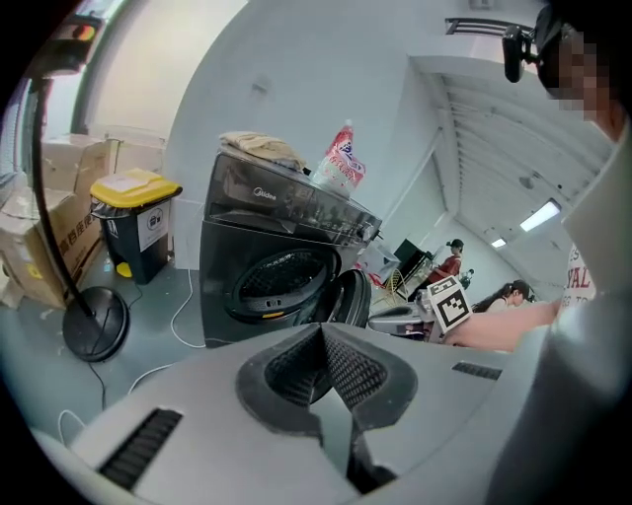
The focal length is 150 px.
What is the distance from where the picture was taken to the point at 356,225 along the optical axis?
481mm

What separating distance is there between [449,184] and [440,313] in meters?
4.203

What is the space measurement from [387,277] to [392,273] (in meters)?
0.101

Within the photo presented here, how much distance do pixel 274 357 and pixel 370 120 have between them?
152.4 centimetres

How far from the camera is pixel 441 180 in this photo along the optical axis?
2643 millimetres

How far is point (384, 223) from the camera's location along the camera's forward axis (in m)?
2.025

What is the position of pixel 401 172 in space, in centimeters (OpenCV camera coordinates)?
(104.2, -99.2, 156.4)

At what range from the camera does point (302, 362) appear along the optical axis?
8.4 cm

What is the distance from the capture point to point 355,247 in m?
0.570

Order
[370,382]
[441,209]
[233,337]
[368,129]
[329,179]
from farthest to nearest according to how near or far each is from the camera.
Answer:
[441,209] > [368,129] > [233,337] > [329,179] > [370,382]

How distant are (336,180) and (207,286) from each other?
0.491 meters

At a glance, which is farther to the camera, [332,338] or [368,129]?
[368,129]

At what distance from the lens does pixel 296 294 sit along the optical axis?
0.705 metres

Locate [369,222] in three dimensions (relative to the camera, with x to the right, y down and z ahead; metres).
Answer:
(0.191, -0.108, 0.515)

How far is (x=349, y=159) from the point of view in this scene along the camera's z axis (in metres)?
0.424

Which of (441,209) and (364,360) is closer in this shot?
(364,360)

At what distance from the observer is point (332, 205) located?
1.231ft
